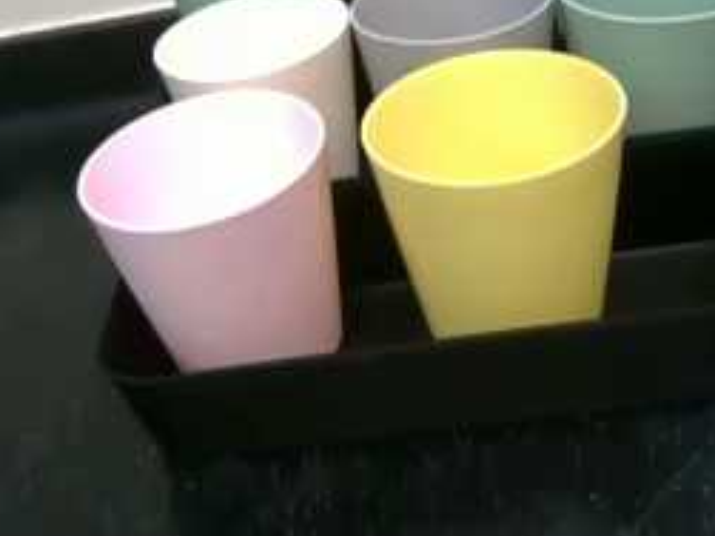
Query: Is point (400, 263) or the pink cup at (209, 226) the nearer one?
Result: the pink cup at (209, 226)
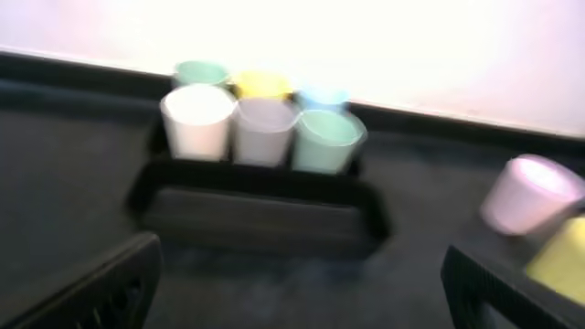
Query: Is point (278, 96) or the tray at (265, 215) the nearer one?
Result: the tray at (265, 215)
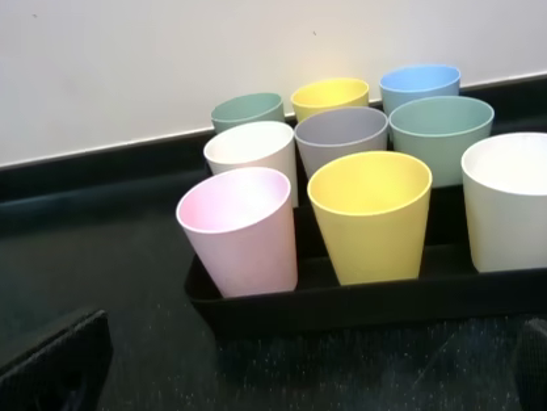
Query: Is point (12, 183) or the tray at (404, 301) the nearer one?
Result: the tray at (404, 301)
